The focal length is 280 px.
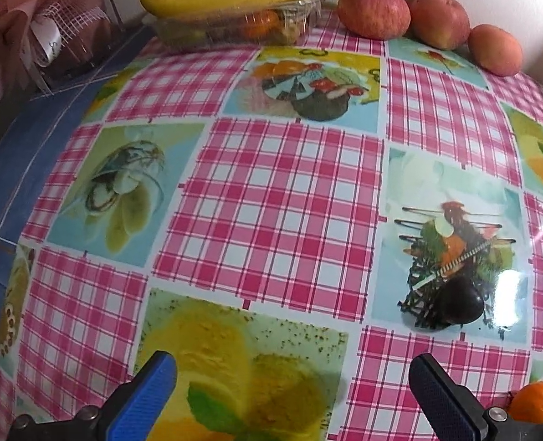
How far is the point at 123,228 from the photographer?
172mm

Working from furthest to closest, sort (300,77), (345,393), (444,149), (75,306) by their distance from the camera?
(300,77) → (444,149) → (75,306) → (345,393)

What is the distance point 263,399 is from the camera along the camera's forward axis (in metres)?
0.119

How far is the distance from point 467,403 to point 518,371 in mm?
108

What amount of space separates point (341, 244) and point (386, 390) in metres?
0.083

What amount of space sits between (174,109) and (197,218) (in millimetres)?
112

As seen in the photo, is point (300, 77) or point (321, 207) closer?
point (321, 207)

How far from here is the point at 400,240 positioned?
0.490ft

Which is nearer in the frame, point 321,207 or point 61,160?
point 321,207

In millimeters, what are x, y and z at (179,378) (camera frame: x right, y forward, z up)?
(-52, 128, -83)

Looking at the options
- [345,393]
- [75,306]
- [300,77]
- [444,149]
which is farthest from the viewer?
[300,77]

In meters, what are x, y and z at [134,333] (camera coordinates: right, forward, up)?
(-0.082, 0.141, -0.062)

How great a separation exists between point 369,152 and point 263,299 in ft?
0.385

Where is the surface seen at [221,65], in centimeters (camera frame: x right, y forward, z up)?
(-4.9, 23.7, 15.1)

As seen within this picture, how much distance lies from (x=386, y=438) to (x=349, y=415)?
26mm

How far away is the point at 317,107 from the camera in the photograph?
0.197 meters

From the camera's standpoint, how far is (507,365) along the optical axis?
0.350 ft

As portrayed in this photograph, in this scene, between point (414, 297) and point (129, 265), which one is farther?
point (129, 265)

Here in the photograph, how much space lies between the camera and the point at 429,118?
188mm

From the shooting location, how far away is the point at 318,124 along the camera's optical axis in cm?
19.0

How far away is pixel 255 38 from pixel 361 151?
17.8cm

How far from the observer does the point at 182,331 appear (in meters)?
0.139

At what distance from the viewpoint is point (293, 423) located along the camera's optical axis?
112 mm
